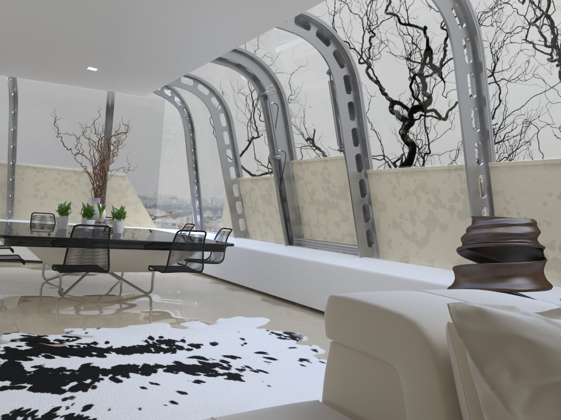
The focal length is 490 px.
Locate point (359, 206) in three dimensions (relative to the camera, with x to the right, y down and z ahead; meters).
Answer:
(0.90, -0.03, 5.58)

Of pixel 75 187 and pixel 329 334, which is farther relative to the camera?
pixel 75 187

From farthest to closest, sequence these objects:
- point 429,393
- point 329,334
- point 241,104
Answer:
point 241,104, point 329,334, point 429,393

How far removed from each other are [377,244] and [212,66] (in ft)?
11.6

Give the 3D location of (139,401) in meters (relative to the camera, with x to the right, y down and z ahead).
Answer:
(-0.80, 1.08, 2.75)

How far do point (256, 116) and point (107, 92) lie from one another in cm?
298

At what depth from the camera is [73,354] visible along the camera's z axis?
11.5ft

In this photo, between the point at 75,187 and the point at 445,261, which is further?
the point at 75,187

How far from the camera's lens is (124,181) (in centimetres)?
920

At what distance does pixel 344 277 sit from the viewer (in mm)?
5432

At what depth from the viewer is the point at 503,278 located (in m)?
3.17

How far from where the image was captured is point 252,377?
3.30 meters

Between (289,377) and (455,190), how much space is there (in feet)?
8.04

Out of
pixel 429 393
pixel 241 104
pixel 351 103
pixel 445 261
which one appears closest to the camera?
pixel 429 393

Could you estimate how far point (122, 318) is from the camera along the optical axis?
4823 millimetres

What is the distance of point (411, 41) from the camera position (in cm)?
469

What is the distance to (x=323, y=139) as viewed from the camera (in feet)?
20.3

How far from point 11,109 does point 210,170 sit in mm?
3471

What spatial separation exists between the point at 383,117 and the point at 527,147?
1.63 m

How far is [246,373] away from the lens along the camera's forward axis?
3.38m

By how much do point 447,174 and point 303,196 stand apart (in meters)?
2.42

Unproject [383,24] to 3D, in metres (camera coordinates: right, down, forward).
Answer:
(1.02, -1.82, 4.78)

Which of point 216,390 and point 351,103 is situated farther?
point 351,103
